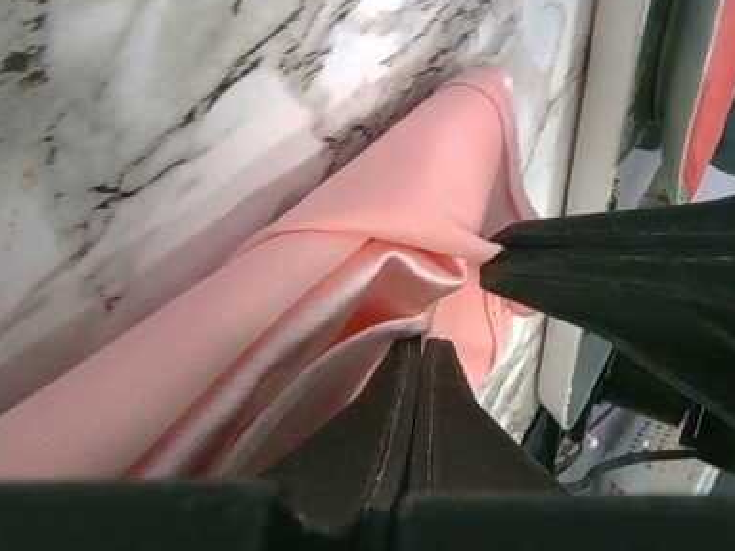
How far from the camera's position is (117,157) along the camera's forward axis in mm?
93

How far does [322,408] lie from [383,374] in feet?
0.036

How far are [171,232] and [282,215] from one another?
0.083 feet

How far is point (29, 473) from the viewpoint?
0.275ft

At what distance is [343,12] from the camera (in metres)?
0.123

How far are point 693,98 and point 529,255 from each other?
0.208m

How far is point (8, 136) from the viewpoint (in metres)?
0.080

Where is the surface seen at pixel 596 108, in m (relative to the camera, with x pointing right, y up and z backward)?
(0.083, 0.061, -0.263)

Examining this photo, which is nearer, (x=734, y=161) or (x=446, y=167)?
(x=446, y=167)

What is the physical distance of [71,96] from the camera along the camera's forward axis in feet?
0.277

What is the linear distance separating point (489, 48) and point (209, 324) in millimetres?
112

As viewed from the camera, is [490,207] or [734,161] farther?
[734,161]

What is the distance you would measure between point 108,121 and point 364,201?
4.5 cm

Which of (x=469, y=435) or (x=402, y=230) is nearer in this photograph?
(x=469, y=435)

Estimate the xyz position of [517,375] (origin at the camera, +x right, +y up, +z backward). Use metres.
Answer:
(0.066, -0.044, -0.325)

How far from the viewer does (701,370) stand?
151 millimetres

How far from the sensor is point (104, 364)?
9.4cm

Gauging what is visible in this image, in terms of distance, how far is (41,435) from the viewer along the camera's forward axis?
86 mm

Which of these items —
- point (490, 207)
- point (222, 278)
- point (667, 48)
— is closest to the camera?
point (222, 278)

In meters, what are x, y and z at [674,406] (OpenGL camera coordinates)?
(0.197, -0.085, -0.464)

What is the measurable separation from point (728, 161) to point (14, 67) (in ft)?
1.931

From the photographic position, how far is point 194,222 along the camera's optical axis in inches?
4.29

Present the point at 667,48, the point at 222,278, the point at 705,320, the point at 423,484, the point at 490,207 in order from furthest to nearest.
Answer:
the point at 667,48
the point at 490,207
the point at 705,320
the point at 222,278
the point at 423,484
